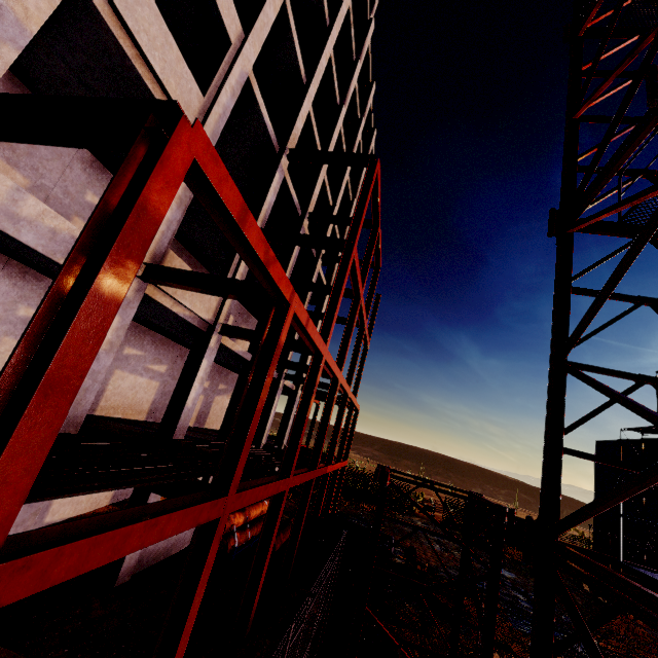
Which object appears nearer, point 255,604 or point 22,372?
point 22,372

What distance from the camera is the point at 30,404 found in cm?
230

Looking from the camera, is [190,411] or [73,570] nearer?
[73,570]

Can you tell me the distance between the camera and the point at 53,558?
2711 millimetres

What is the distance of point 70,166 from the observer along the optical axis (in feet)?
31.9

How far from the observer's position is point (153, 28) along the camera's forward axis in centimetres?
704

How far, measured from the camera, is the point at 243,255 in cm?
530

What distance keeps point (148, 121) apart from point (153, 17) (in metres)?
6.33

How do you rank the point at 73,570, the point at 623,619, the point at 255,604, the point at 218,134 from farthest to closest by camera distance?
the point at 623,619 → the point at 218,134 → the point at 255,604 → the point at 73,570

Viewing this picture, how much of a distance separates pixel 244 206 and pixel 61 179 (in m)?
8.83

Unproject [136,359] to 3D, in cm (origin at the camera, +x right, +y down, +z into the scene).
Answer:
(-795, 125, 1356)

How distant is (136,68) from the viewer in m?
7.02

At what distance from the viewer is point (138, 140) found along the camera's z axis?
3.10 meters

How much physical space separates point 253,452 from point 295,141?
1296 cm

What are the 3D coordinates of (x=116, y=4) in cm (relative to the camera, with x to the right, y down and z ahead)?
(-402, -614, 622)

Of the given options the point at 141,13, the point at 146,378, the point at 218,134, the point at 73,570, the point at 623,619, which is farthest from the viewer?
the point at 623,619

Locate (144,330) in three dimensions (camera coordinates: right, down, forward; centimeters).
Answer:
(-767, 6, 1368)

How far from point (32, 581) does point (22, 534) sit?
420mm

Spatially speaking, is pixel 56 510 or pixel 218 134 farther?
pixel 56 510

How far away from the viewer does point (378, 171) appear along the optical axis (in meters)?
13.4

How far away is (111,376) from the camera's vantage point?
41.2 ft

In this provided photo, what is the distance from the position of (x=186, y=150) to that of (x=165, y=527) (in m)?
4.37

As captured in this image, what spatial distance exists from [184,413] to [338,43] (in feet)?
75.3
